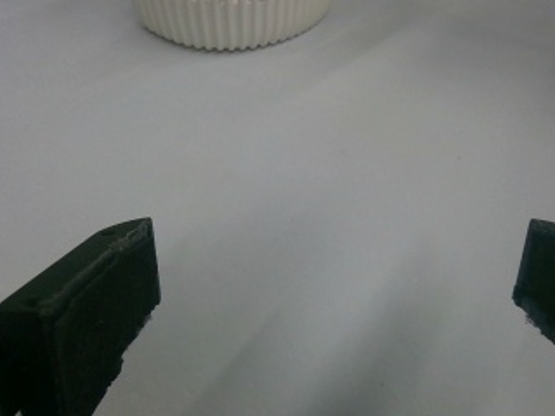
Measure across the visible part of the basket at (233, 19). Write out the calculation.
True size ~ 11.6 cm
Edge pixels: (141, 25), (314, 25)
Apparent size = 314 - 141 = 173 px
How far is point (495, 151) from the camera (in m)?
0.208
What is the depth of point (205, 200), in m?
0.170
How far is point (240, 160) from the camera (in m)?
0.187
